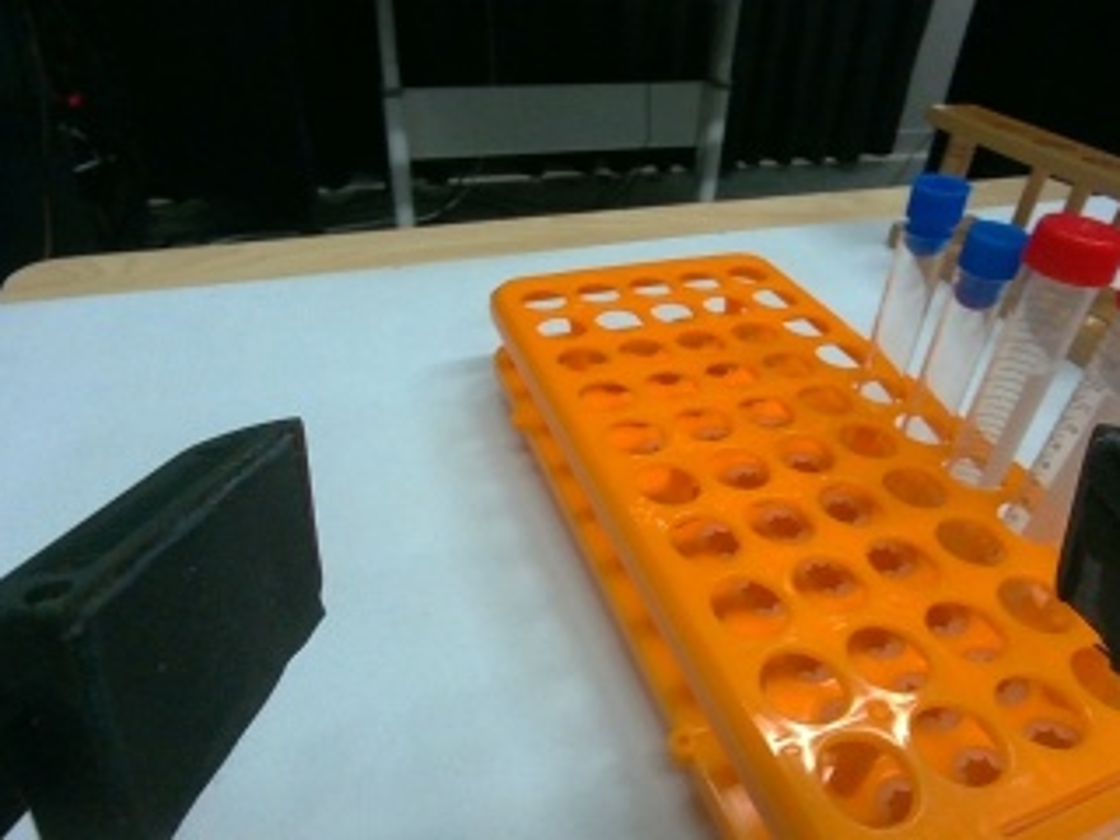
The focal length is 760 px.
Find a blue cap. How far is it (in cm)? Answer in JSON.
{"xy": [995, 246], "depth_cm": 19.2}
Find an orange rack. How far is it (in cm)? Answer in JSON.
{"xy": [897, 701], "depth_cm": 15.8}
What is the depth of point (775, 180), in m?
2.469
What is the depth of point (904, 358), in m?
0.247
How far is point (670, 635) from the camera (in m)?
0.176
